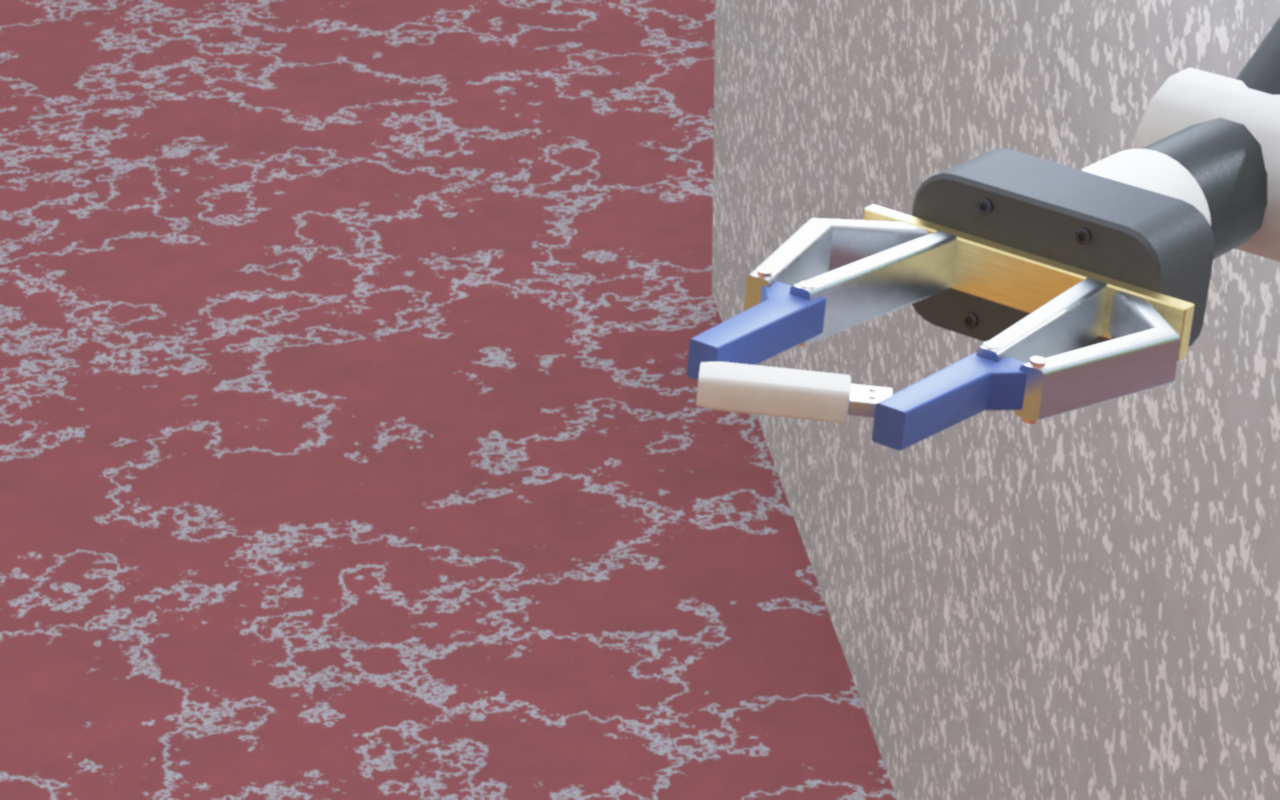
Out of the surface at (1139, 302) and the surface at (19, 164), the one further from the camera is the surface at (19, 164).
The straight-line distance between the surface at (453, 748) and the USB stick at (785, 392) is 1.59 m.
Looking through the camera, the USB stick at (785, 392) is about 0.99 m away.
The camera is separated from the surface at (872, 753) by 2.55 m.
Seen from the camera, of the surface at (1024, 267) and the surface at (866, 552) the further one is the surface at (866, 552).
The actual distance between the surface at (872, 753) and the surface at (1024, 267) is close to 1.48 m.
